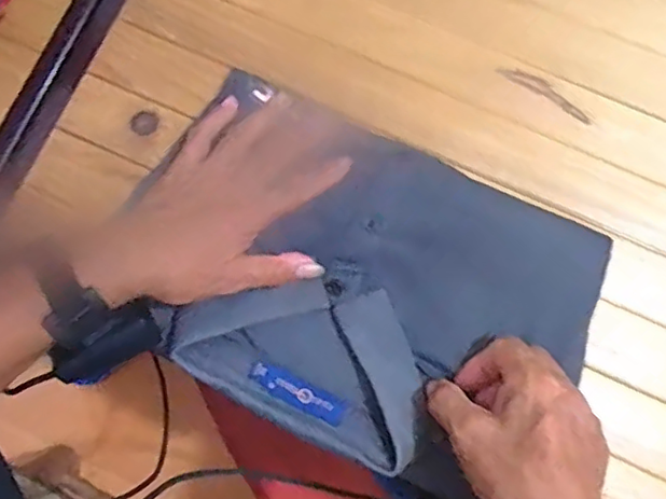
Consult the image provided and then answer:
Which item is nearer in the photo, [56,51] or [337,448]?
[337,448]

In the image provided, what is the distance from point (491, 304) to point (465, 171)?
9.5 cm

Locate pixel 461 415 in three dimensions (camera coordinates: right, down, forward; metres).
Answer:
(0.077, 0.100, 0.408)

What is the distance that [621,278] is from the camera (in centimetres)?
49.6

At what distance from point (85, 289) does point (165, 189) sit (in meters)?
0.100

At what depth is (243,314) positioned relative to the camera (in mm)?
456

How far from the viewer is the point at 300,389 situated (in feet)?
1.483

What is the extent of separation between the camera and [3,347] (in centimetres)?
36.4

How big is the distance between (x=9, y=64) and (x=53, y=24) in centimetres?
4.6

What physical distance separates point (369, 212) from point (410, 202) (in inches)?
1.21

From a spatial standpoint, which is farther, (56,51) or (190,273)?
(56,51)

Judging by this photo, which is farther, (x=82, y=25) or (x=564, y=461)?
(x=82, y=25)

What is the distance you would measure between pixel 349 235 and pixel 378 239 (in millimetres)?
21

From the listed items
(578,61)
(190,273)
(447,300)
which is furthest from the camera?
(578,61)

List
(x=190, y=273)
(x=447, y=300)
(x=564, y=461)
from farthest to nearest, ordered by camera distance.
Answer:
(x=447, y=300)
(x=190, y=273)
(x=564, y=461)

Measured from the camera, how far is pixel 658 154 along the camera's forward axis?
0.509 m

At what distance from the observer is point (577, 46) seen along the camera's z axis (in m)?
0.563

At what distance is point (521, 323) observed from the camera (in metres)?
0.469

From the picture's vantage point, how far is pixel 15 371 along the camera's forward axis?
0.386 metres

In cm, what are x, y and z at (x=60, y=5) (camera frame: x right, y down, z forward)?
(-21.1, -18.9, 49.6)

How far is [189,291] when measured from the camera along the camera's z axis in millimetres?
426

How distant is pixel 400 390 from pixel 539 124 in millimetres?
235

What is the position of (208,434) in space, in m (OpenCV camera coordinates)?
(-0.145, 0.215, 0.773)
